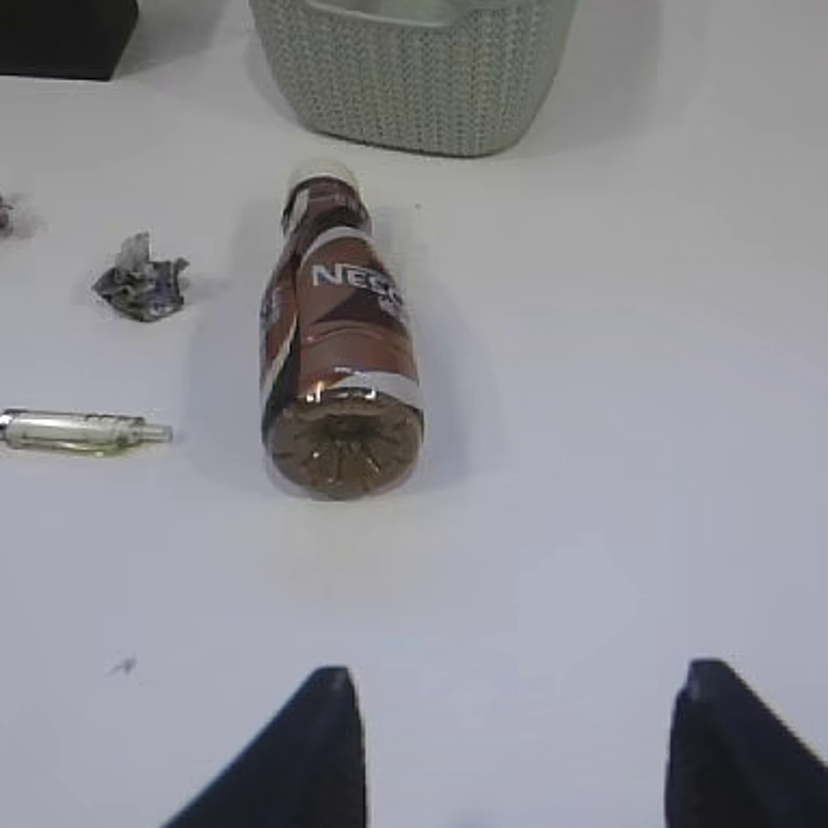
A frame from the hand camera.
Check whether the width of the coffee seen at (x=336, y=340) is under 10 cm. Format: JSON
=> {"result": true}
